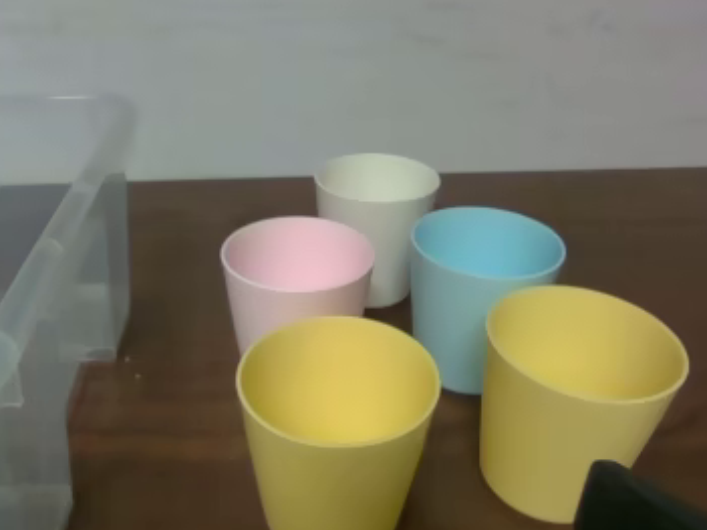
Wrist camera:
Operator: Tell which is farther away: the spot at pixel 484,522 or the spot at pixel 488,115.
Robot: The spot at pixel 488,115.
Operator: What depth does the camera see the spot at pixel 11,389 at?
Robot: 17.4 centimeters.
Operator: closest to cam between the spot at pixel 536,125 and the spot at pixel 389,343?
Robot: The spot at pixel 389,343.
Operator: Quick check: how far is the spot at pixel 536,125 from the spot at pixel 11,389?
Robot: 54.1 centimeters.
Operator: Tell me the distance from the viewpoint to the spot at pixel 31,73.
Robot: 50.6 centimeters.
